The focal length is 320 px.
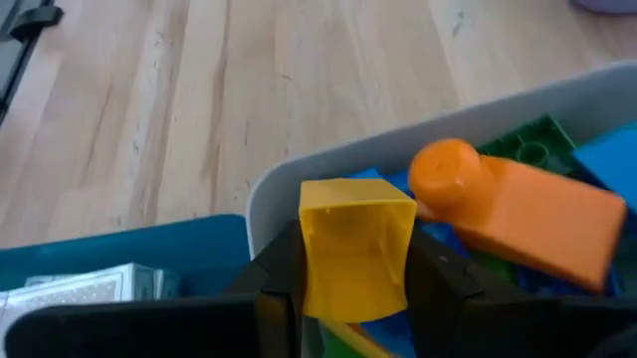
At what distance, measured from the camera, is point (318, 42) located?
28.1 centimetres

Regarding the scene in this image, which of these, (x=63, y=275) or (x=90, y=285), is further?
(x=63, y=275)

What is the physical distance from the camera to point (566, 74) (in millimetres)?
227

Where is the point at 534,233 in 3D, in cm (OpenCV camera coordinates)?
(7.4, 1.8, 11.0)

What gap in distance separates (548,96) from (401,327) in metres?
0.121

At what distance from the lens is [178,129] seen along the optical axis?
268 millimetres

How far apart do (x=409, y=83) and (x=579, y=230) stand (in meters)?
0.168

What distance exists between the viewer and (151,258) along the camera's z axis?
19.5cm

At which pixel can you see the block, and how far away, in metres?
[353, 260], 0.093 metres

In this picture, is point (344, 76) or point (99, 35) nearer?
point (344, 76)

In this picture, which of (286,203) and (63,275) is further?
(63,275)

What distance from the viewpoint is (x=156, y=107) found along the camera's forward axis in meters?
0.283

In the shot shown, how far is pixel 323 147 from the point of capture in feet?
0.776

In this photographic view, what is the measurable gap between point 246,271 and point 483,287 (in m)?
0.049

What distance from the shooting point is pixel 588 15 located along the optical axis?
24.4 centimetres

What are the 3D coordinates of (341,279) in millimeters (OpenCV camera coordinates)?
(6, 28, 92)

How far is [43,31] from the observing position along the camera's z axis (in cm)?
36.1

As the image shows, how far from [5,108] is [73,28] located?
0.112 metres
